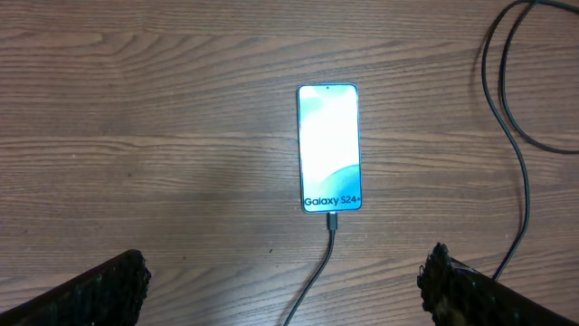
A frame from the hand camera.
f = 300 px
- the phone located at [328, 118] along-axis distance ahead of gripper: 28.0cm
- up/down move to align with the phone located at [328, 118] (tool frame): 3.8cm down
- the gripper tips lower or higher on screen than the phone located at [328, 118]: lower
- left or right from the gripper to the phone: right
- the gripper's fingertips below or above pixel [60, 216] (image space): below
